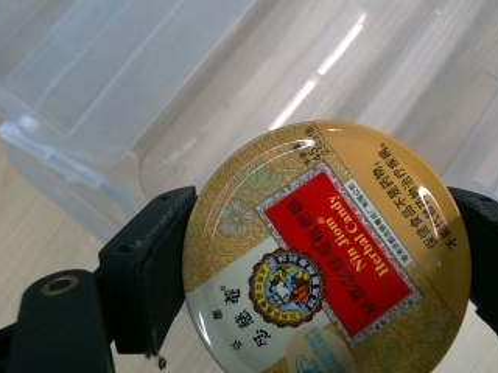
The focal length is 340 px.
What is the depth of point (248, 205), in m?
0.079
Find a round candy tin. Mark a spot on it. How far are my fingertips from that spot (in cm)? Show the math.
Where the fingertips would meet: pixel (318, 209), depth ≈ 11.4 cm
Round candy tin: pixel (327, 268), depth ≈ 7.7 cm
Ahead = object depth - fingertip depth = 7.7 - 11.4 = -3.7 cm
Right of the fingertips ≈ -0.1 cm
Down from the fingertips ≈ 1.1 cm
Straight-line distance = sqrt(ahead^2 + right^2 + down^2) = sqrt((-3.7)^2 + (-0.1)^2 + 1.1^2) = 3.9 cm
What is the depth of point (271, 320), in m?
0.076
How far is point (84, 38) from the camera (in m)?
0.254
